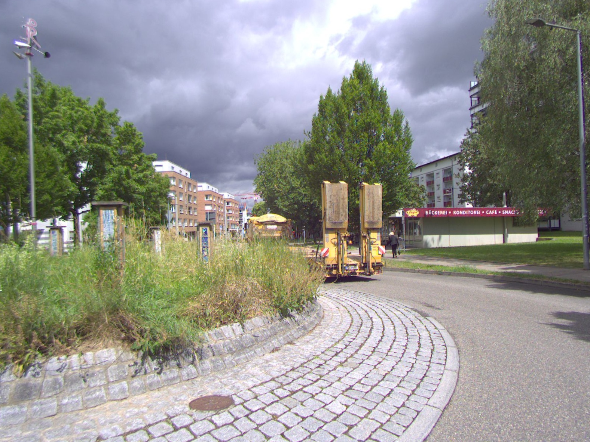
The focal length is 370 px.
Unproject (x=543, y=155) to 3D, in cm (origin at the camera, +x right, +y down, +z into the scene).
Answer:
(1126, -286, 1709)

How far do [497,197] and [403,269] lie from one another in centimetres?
3076

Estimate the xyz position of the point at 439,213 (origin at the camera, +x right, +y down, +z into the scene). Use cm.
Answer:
(1230, -64, 3189)

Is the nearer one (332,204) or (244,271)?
(244,271)

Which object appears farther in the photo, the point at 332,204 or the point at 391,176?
the point at 391,176

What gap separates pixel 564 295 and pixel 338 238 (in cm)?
625

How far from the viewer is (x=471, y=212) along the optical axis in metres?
32.4

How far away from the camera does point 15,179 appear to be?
713 inches

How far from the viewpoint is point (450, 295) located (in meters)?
9.03

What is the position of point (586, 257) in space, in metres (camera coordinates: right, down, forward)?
(12.05, 1.47, 15.65)

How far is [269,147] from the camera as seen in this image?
7348 centimetres

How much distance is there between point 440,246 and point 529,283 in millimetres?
15908

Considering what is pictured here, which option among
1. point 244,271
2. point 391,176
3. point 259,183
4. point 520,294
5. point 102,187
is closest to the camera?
point 244,271

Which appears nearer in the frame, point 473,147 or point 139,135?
point 139,135

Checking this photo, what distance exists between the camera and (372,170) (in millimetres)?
18684

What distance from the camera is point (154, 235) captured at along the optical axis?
34.5 feet

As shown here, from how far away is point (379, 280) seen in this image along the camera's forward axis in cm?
1259

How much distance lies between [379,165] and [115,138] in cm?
2324

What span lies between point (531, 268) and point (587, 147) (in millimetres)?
5429

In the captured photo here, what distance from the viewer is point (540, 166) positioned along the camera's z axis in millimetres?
16058

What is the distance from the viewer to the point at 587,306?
772cm

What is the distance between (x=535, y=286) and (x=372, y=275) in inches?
196

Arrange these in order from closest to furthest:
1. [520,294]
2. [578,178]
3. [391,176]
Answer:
[520,294]
[578,178]
[391,176]
